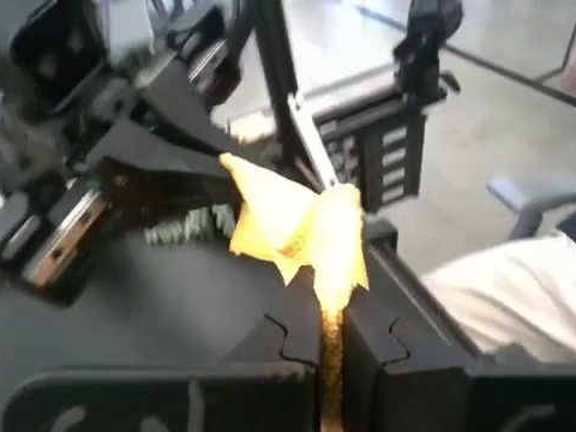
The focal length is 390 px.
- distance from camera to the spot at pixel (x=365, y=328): 7.0 centimeters
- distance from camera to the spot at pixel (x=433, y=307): 37.4 centimeters
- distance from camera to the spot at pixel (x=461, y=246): 137.0 centimeters
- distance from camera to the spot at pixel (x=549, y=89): 193.8 centimeters
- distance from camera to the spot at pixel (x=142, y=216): 20.4 centimeters
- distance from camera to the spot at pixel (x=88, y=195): 19.2 centimeters
